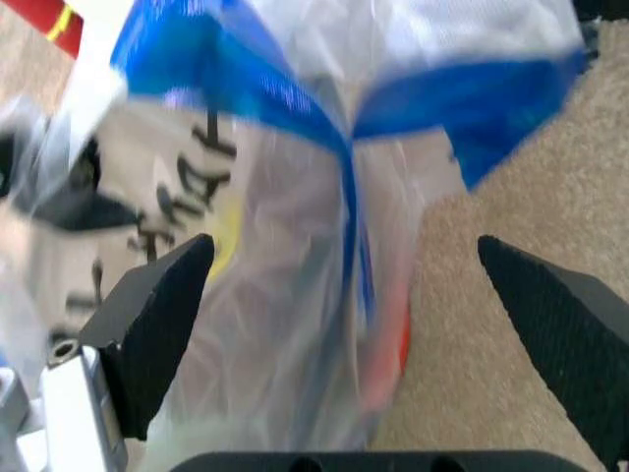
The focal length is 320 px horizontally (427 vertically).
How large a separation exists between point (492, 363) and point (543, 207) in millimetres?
128

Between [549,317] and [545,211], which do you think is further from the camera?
[545,211]

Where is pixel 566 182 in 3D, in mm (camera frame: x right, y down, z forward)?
(255, -43, 314)

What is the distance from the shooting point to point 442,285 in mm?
344

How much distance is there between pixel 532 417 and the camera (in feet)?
0.937

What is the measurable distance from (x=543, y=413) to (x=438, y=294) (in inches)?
4.63

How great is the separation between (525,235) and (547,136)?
8.3 cm

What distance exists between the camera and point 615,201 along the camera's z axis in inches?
11.54

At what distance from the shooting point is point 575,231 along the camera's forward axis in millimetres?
303

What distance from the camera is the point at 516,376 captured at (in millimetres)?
298

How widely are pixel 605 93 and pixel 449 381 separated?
0.856 ft

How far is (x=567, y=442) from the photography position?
0.271 metres

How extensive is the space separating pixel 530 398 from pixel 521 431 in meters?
0.023

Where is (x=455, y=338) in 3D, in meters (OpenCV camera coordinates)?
(0.149, 0.076, 0.327)

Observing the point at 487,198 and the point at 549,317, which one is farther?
the point at 487,198

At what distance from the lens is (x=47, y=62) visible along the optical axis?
3.036 ft

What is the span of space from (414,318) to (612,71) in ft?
0.869

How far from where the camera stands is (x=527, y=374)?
0.295 metres

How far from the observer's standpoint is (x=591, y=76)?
31.8cm

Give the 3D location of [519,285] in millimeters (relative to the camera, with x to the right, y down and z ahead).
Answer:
(66, 11, 100)
